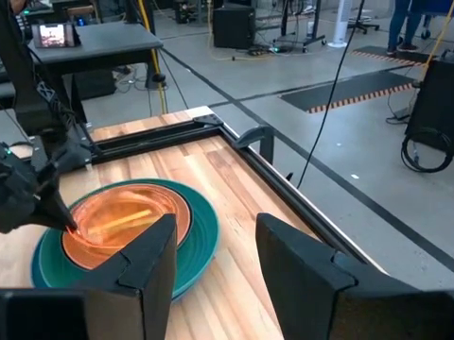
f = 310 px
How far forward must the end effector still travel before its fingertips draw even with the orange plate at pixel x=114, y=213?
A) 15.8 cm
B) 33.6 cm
B) 33.6 cm
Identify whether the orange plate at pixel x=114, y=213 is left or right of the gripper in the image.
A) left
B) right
A) left
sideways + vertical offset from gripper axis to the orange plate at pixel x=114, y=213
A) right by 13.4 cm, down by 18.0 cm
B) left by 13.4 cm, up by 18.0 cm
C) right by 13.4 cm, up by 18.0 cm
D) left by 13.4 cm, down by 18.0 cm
D) left by 13.4 cm, down by 18.0 cm
